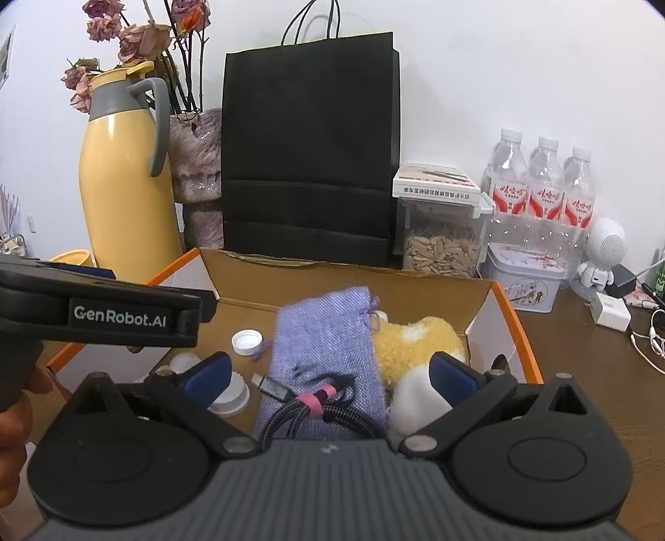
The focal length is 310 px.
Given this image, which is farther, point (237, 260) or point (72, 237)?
point (72, 237)

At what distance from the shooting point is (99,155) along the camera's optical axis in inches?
11.03

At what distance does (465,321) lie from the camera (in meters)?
0.30

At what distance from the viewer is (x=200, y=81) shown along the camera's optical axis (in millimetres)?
415

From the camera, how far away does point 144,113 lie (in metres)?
0.30

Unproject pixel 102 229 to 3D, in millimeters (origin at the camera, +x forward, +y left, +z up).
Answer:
(314, 294, 65)

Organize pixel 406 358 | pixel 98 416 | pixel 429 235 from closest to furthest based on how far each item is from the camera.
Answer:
pixel 98 416, pixel 406 358, pixel 429 235

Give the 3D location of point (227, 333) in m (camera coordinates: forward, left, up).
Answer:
(0.312, 0.110, -0.056)

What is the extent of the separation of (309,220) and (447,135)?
0.24 m

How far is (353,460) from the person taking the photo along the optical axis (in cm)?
5.1

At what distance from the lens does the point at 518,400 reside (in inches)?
2.94

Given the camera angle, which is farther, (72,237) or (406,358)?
(72,237)

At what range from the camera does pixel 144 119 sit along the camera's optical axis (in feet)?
1.00

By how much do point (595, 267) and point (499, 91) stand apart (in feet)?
1.04

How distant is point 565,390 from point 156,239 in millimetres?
432

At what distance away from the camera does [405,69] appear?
37.5cm

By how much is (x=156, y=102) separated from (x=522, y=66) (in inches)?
19.78

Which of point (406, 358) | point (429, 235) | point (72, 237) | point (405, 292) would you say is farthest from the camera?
point (72, 237)

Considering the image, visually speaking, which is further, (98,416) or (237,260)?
(237,260)

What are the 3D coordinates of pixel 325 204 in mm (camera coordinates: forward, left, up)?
(398, 9, 100)

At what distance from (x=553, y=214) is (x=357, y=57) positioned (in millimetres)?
346

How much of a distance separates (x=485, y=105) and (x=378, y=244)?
0.27 metres

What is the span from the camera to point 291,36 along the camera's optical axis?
386 mm
